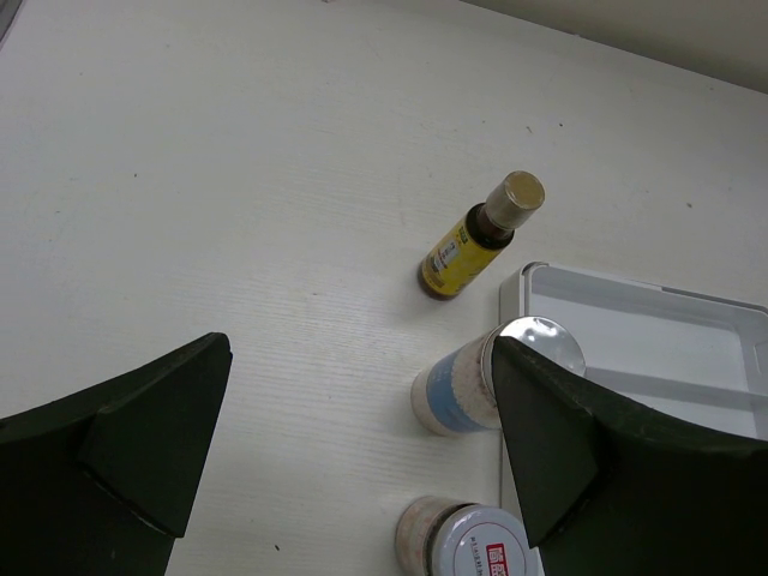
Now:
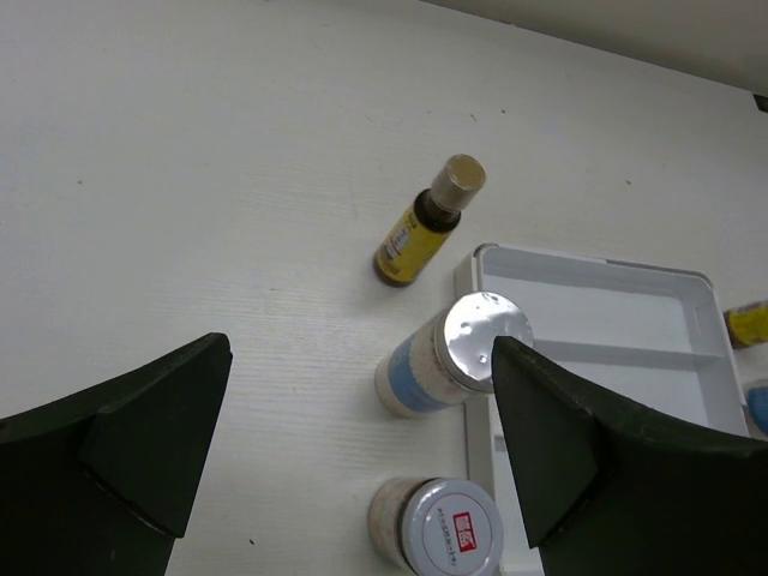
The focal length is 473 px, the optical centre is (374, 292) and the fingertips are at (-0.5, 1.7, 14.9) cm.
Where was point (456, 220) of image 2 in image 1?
[509, 237]
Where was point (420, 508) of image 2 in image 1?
[453, 534]
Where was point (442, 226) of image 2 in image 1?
[493, 242]
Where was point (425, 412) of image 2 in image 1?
[462, 432]
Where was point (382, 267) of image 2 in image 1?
[426, 278]
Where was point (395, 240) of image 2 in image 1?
[443, 253]
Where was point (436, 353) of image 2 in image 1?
[481, 376]
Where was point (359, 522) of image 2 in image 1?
[386, 537]
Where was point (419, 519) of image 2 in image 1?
[451, 546]
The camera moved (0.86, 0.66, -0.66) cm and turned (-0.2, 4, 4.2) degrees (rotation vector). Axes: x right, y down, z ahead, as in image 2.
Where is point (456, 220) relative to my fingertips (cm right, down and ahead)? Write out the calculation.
Same point in image 1: (509, 237)
Lens distortion: small
With the camera's turn undone = (509, 237) rotated by (0.2, -4, -4.2) degrees = (470, 228)
Parallax in x = 470 − 456 = 14 px
Pixels from centre = 470 − 374 = 96 px
Depth = (focal length × move right − pixels from centre × move ahead) / parallax = (473 × 0.86 − 96 × (-0.66)) / 14 = (406.78 − (-63.36)) / 14 = 470.14 / 14 = 33.6 cm
Right of the camera = (x − centre x) × depth / focal length = (456 − 374) × 33.6 / 473 = 5.8 cm
Down from the camera = (y − centre y) × depth / focal length = (220 − 292) × 33.6 / 473 = -5.1 cm
From the fingertips = (right, down, depth) − fingertips = (5.8, -5.1, 33.6) − (-0.5, 1.7, 14.9) = (6.3, -6.8, 18.7) cm
If I closed now, would that point be between the fingertips? no
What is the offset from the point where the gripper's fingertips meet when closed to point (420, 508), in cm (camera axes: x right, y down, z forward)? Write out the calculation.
Same point in image 1: (453, 534)
Lens distortion: small
With the camera's turn undone = (453, 534) rotated by (0.2, -4, -4.2) degrees = (436, 524)
Parallax in x = 436 − 420 = 16 px
Pixels from centre = 436 − 374 = 62 px
Depth = (focal length × move right − pixels from centre × move ahead) / parallax = (473 × 0.86 − 62 × (-0.66)) / 16 = (406.78 − (-40.92)) / 16 = 447.7 / 16 = 28.0 cm
Right of the camera = (x − centre x) × depth / focal length = (420 − 374) × 28.0 / 473 = 2.7 cm
Down from the camera = (y − centre y) × depth / focal length = (508 − 292) × 28.0 / 473 = 12.8 cm
From the fingertips = (right, down, depth) − fingertips = (2.7, 12.8, 28.0) − (-0.5, 1.7, 14.9) = (3.2, 11.1, 13.1) cm
If I closed now, would that point be between the fingertips? no
